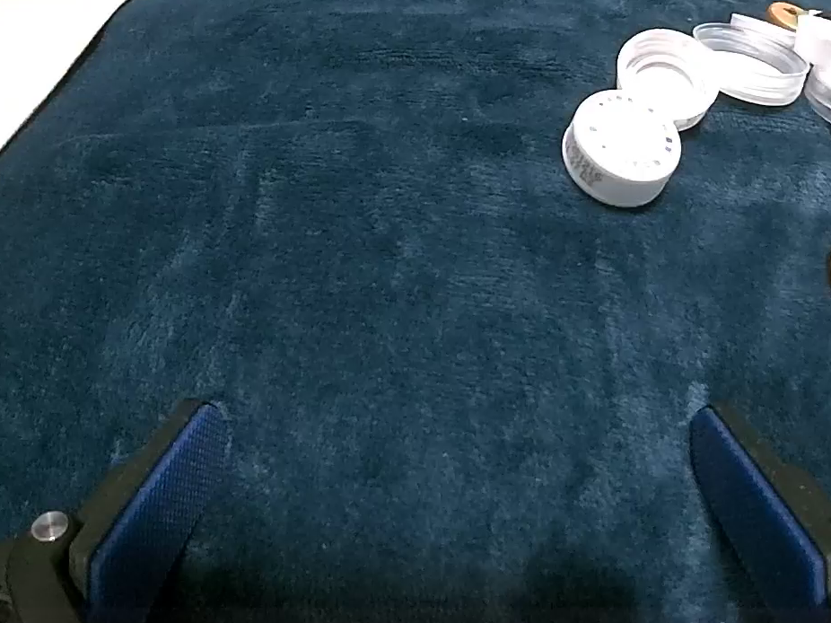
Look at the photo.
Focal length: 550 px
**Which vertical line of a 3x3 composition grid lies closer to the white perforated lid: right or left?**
right

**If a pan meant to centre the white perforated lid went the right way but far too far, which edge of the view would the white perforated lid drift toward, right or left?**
left

